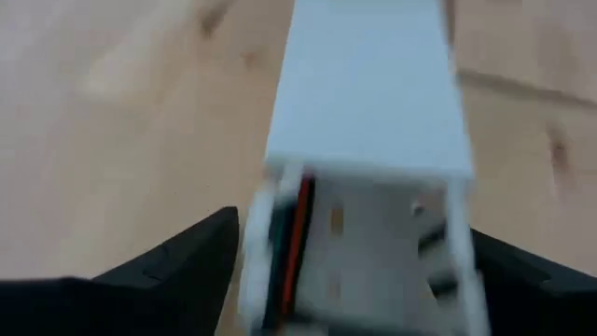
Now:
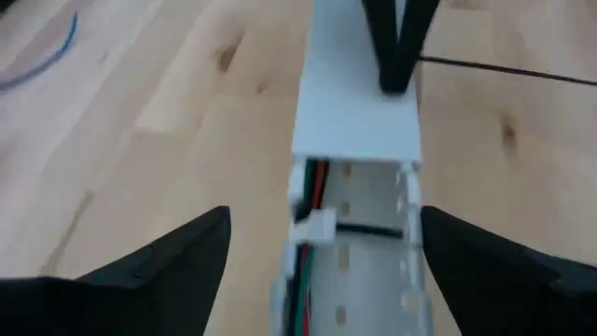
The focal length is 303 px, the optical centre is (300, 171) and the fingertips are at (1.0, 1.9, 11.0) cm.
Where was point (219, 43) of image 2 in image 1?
[203, 3]
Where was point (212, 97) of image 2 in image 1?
[185, 63]
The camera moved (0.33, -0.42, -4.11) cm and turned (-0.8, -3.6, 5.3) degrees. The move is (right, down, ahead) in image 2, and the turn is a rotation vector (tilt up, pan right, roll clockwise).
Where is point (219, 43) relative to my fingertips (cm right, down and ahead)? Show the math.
Match in image 1: (203, 3)
Lens distortion: small
Without the rotation = (203, 3) rotated by (0.8, 3.6, -5.3) degrees = (208, 9)
Shift in y = 9 - 43 = -34 px
Pixels from centre = 9 - 171 = -162 px
Depth = (focal length * move down - pixels from centre * move ahead) / shift = (303 * (-0.42) - (-162) * (-4.11)) / (-34) = (-127.26 - 665.82) / (-34) = -793.08 / (-34) = 23.3 cm
Right of the camera = (x - centre x) * depth / focal length = (219 - 300) * 23.3 / 303 = -6.2 cm
Down from the camera = (y - centre y) * depth / focal length = (43 - 171) * 23.3 / 303 = -9.8 cm
From the fingertips = (right, down, depth) - fingertips = (-6.2, -9.8, 23.3) - (1.0, 1.9, 11.0) = (-7.2, -11.7, 12.3) cm
Between the fingers? no
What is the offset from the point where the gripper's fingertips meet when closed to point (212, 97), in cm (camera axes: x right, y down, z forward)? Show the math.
Match in image 1: (185, 63)
Lens distortion: small
Without the rotation = (185, 63) rotated by (0.8, 3.6, -5.3) degrees = (196, 71)
Shift in y = 71 - 97 = -26 px
Pixels from centre = 71 - 171 = -100 px
Depth = (focal length * move down - pixels from centre * move ahead) / shift = (303 * (-0.42) - (-100) * (-4.11)) / (-26) = (-127.26 - 411) / (-26) = -538.26 / (-26) = 20.7 cm
Right of the camera = (x - centre x) * depth / focal length = (212 - 300) * 20.7 / 303 = -6.0 cm
Down from the camera = (y - centre y) * depth / focal length = (97 - 171) * 20.7 / 303 = -5.1 cm
From the fingertips = (right, down, depth) - fingertips = (-6.0, -5.1, 20.7) - (1.0, 1.9, 11.0) = (-7.0, -7.0, 9.7) cm
Between the fingers? no
